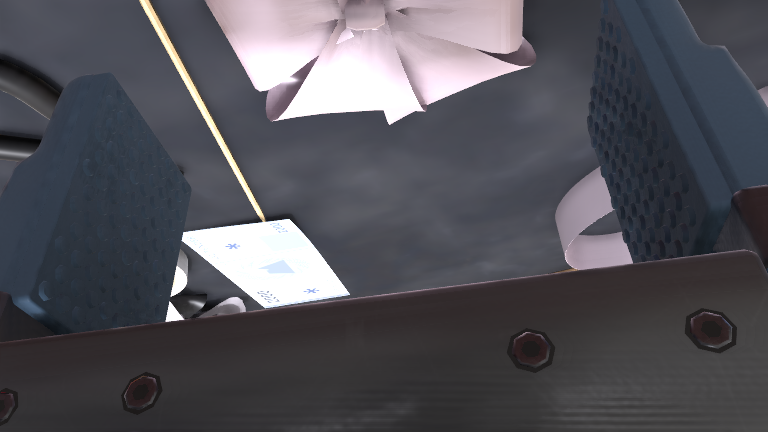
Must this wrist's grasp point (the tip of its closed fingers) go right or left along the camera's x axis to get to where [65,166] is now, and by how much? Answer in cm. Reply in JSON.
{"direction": "left", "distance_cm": 5.1}

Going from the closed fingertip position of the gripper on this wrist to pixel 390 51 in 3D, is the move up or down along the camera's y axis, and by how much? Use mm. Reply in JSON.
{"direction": "up", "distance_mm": 29}

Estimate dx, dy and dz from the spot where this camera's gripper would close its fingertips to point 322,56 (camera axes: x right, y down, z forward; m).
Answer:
(-0.016, -0.027, 0.065)

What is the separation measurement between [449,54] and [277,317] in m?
0.149

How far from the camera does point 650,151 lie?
9.5 cm

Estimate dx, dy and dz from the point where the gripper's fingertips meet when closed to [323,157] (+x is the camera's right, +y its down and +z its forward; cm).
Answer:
(-2.4, -0.2, 14.5)

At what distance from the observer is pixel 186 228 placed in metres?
0.322

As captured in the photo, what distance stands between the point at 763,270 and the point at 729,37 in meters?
0.202

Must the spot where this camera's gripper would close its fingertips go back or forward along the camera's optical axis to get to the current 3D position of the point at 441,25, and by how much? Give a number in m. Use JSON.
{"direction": "forward", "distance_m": 0.057}

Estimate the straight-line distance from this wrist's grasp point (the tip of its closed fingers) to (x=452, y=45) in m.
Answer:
0.078

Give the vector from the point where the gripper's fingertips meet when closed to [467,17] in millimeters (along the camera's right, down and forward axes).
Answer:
(29, -35, 52)

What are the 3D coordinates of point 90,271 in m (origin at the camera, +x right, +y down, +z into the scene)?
(-0.050, 0.009, 0.103)

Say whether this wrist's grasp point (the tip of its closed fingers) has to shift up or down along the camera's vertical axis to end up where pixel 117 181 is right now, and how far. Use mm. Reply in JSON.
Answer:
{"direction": "down", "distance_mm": 18}

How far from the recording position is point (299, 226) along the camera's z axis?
1.095 ft

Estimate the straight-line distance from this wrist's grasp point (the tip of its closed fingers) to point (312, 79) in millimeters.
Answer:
76

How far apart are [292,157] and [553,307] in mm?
217

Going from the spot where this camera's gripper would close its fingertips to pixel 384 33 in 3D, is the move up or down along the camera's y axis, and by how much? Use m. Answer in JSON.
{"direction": "up", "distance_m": 0.033}

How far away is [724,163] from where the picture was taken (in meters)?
0.079

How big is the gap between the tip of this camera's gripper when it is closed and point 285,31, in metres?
0.070

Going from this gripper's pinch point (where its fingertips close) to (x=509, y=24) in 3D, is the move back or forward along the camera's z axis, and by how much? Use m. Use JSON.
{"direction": "forward", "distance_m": 0.054}
